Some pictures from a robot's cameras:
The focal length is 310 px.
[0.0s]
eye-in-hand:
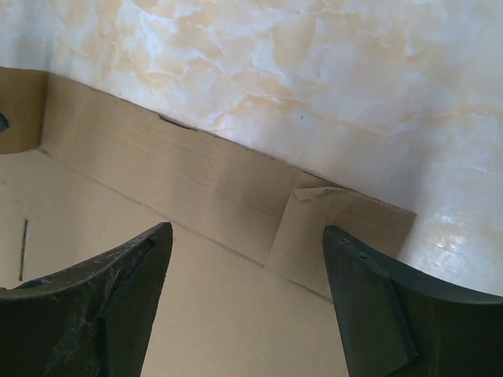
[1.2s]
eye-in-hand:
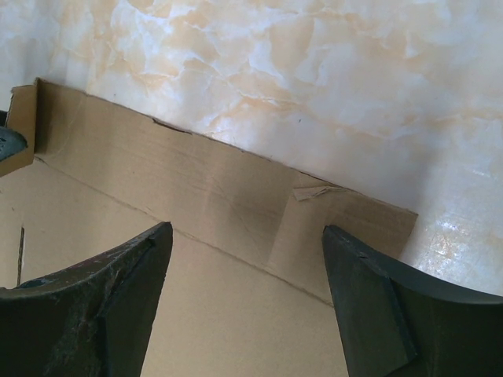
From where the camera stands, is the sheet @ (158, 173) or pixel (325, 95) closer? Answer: Pixel (325, 95)
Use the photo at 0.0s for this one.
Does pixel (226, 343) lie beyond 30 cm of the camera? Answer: No
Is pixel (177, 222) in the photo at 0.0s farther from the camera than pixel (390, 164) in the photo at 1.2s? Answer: Yes
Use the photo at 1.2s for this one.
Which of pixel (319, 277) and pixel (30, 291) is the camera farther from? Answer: Pixel (319, 277)
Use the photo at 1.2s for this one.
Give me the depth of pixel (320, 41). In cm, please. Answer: 14.2 cm
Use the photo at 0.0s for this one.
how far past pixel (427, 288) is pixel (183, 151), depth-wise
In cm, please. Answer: 11.0 cm
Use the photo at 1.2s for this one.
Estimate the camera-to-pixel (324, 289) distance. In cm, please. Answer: 16.0 cm
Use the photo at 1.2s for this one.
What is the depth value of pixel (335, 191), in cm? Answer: 15.0 cm
